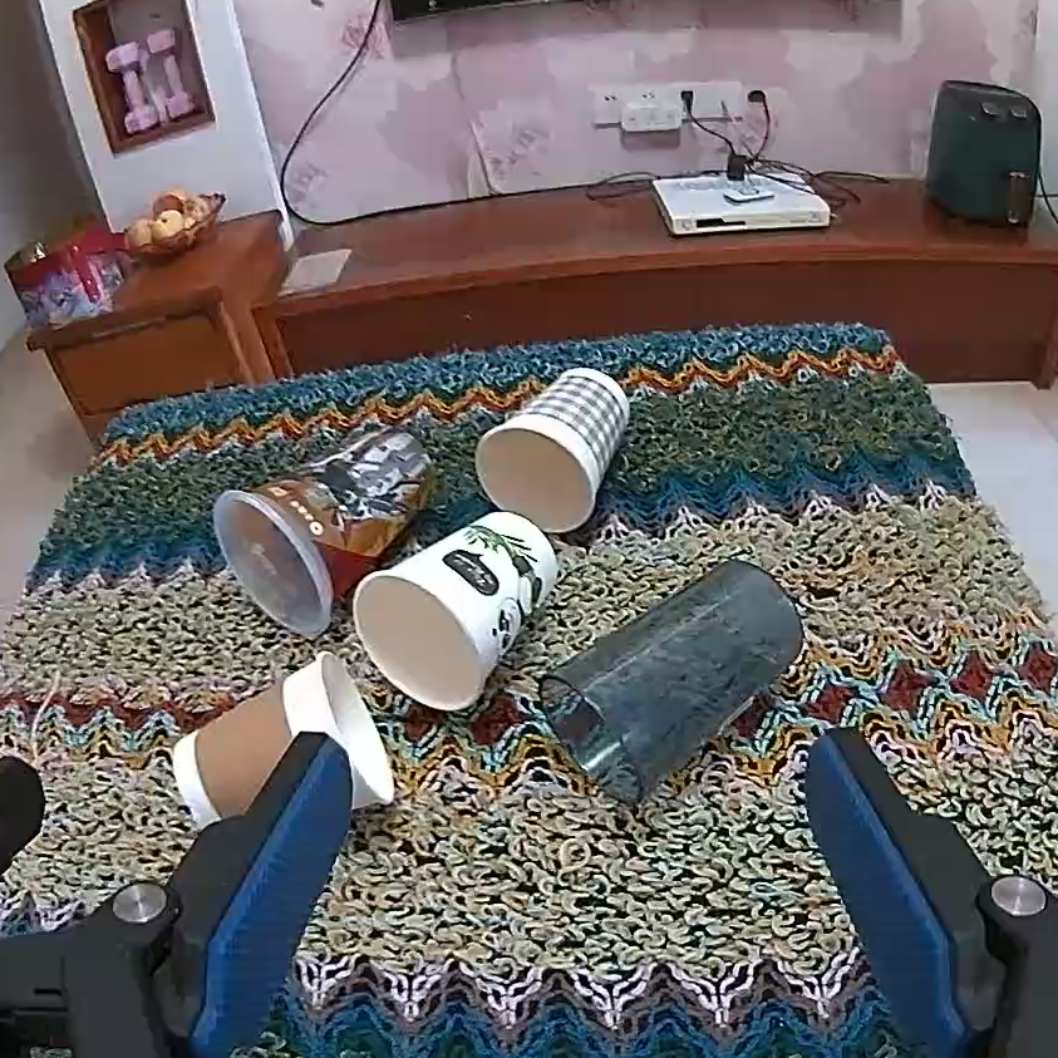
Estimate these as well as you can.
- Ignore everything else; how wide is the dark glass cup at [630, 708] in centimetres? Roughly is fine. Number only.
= 6
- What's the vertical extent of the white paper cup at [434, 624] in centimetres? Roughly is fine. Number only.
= 8
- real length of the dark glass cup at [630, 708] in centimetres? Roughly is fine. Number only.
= 12
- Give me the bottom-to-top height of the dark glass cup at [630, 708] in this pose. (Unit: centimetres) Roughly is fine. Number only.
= 7
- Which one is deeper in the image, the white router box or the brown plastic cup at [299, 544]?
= white router box
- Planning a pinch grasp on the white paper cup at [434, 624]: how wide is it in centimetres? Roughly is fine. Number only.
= 6
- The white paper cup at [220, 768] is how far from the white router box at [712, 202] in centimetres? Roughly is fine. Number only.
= 140
